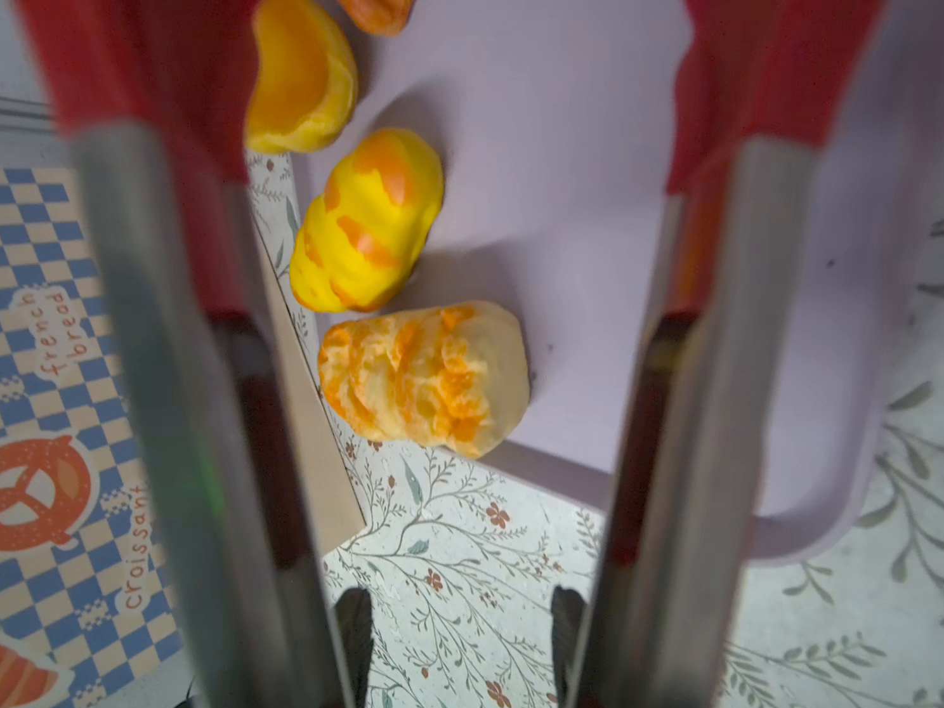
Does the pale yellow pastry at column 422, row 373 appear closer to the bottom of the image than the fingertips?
No.
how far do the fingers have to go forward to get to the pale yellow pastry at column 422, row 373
About 8.7 cm, forward only.
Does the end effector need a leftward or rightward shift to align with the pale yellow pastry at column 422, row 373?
Easy: left.
